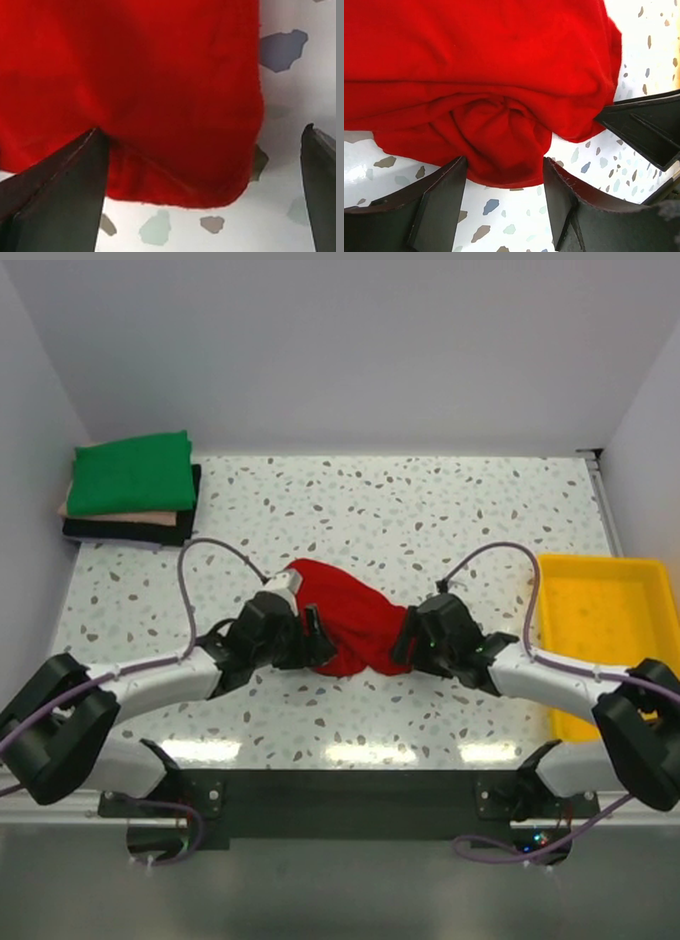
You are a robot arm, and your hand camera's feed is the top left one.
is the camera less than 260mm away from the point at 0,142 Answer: yes
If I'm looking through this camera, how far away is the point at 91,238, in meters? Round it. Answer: about 0.13m
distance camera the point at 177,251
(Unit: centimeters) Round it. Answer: about 20cm
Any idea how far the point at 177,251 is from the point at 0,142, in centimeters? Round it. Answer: about 8cm
